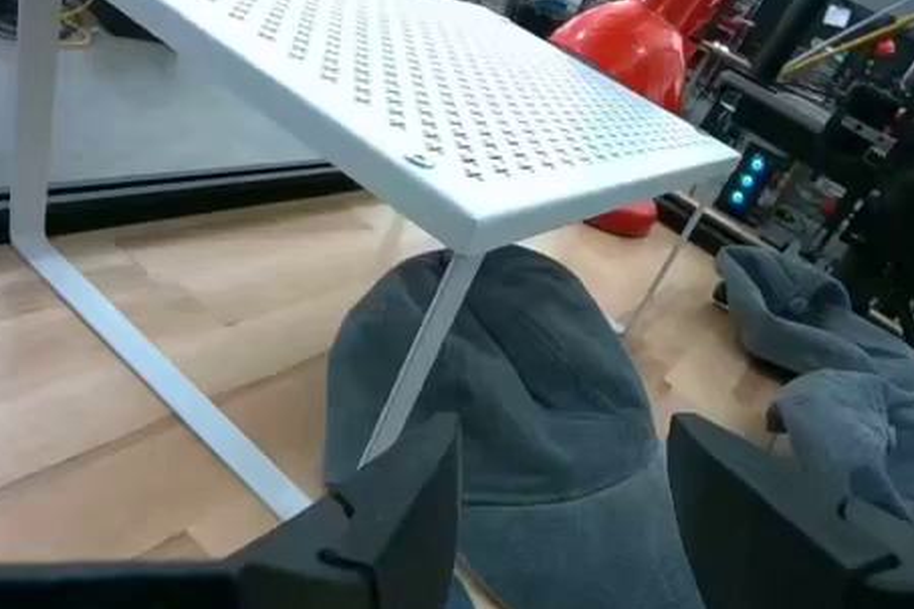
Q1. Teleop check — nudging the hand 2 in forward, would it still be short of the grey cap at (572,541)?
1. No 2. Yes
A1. 2

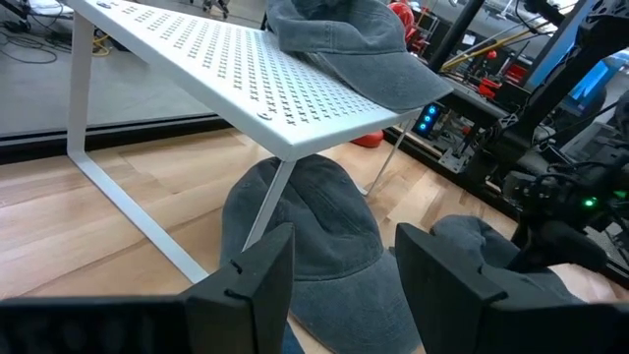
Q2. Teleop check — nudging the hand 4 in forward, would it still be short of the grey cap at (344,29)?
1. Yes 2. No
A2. 1

